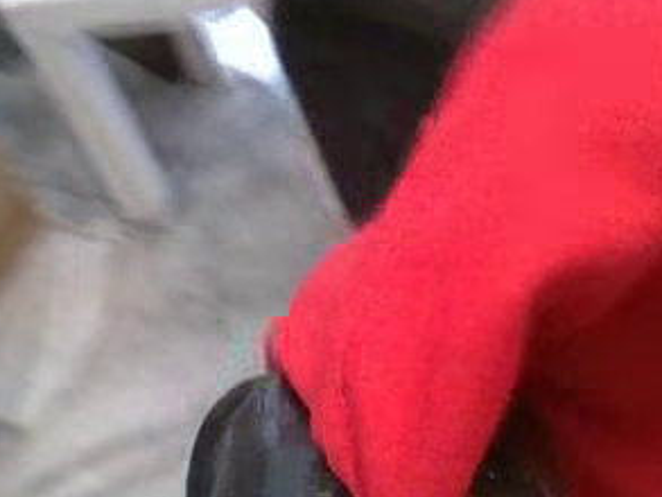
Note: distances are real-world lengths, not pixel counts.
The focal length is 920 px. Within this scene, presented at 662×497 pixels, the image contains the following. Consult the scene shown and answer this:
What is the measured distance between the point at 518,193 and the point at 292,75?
0.558 m

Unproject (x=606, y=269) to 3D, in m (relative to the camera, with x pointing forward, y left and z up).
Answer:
(0.065, -0.019, -0.002)

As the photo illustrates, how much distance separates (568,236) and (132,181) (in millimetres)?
1039

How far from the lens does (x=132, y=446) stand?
0.912 m

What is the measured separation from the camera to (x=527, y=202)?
0.214ft

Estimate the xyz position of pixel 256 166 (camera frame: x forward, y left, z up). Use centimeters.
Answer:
(115.2, 9.4, 10.0)

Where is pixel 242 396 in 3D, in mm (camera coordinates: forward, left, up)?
(79, 8, -13)

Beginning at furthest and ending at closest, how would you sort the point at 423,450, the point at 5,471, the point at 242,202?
the point at 242,202, the point at 5,471, the point at 423,450

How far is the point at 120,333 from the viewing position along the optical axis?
1.020 m

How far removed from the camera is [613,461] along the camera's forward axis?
8.0 centimetres

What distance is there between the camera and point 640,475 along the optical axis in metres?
0.078

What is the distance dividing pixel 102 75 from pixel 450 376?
97.5 centimetres

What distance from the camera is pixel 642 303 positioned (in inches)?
2.86

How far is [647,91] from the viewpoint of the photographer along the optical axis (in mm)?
65

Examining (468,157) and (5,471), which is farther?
(5,471)

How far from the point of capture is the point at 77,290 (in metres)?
1.084

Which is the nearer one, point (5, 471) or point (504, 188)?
point (504, 188)

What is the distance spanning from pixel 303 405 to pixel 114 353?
966mm

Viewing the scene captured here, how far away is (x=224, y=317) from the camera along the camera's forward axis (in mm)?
996

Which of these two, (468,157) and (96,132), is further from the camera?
(96,132)

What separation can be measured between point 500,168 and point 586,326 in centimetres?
1.5

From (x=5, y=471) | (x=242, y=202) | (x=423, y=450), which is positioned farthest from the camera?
(x=242, y=202)
